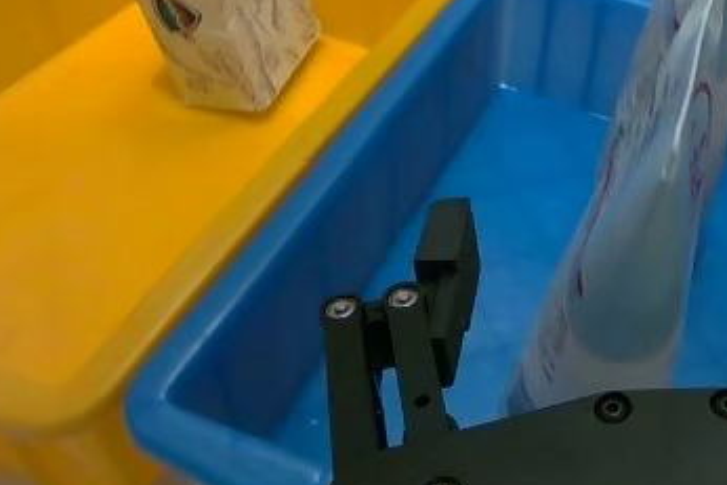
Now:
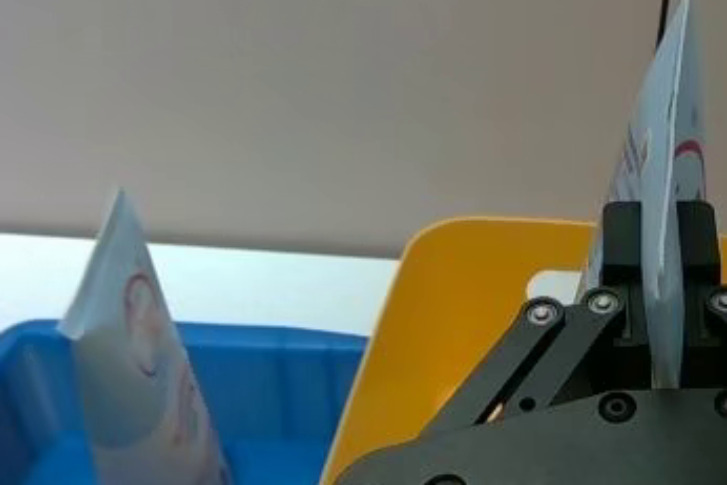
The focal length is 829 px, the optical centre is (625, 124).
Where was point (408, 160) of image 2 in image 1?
out of view
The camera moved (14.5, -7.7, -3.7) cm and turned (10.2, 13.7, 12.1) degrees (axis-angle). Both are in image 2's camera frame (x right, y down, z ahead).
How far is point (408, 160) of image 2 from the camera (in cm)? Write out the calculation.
In image 1: out of view, so can't triangulate
Estimated depth ≈ 54.4 cm
